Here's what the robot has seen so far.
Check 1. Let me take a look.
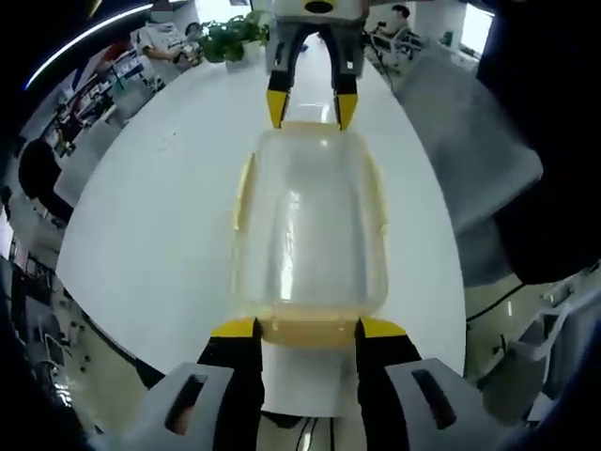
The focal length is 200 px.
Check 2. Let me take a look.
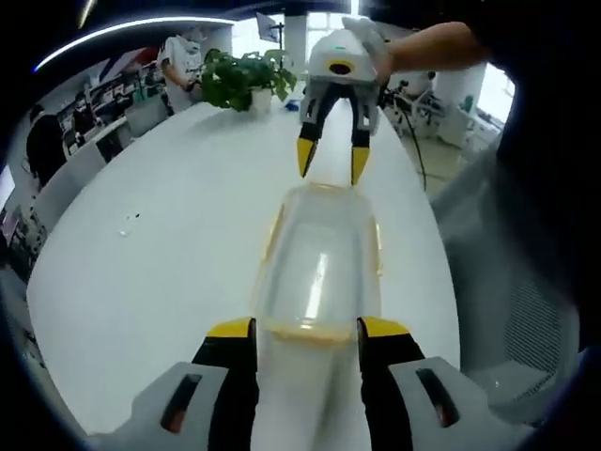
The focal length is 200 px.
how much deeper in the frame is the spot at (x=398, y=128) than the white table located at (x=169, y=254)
2416 mm
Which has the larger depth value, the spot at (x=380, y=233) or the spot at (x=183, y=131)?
the spot at (x=183, y=131)
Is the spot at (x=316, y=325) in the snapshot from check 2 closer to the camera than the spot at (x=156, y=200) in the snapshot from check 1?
yes
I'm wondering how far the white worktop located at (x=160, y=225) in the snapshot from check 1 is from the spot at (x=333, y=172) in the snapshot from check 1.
295 mm
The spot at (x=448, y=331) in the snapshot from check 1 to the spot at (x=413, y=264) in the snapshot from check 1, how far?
104 mm
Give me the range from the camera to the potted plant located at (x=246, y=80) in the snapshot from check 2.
513 mm
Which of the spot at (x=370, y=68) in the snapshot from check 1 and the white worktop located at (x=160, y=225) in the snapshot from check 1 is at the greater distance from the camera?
the spot at (x=370, y=68) in the snapshot from check 1
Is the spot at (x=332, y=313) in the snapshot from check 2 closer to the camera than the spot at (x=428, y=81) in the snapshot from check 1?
yes
